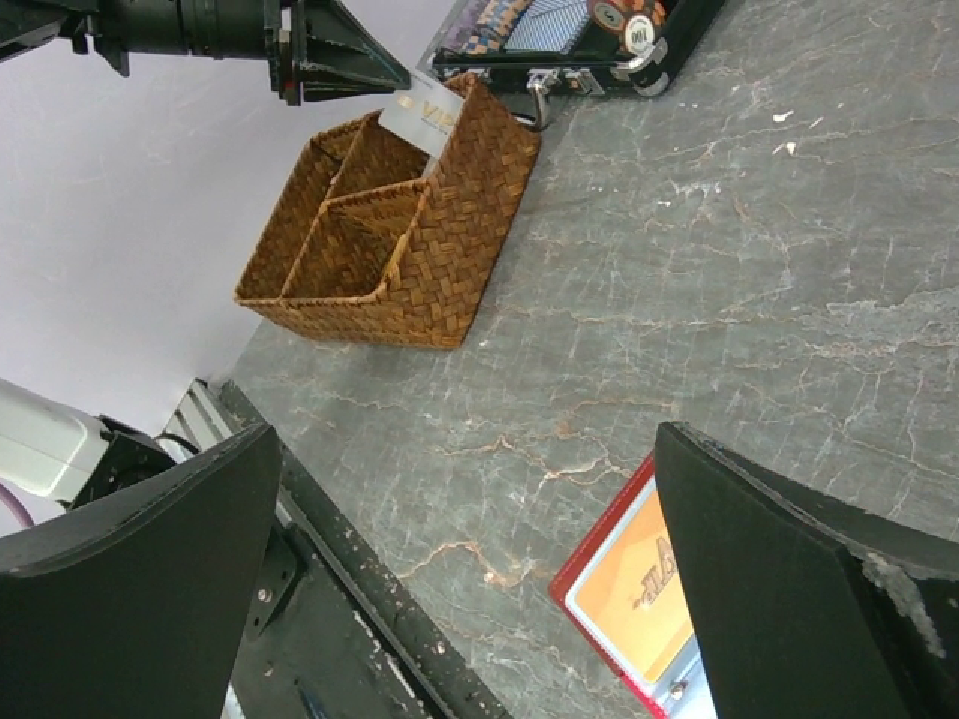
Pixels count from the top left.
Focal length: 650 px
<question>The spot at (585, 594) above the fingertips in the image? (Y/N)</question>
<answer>N</answer>
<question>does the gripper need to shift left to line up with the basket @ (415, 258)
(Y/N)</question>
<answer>Y</answer>
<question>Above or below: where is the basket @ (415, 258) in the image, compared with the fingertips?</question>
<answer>above</answer>
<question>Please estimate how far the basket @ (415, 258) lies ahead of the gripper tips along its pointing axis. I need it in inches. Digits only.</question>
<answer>9.7</answer>
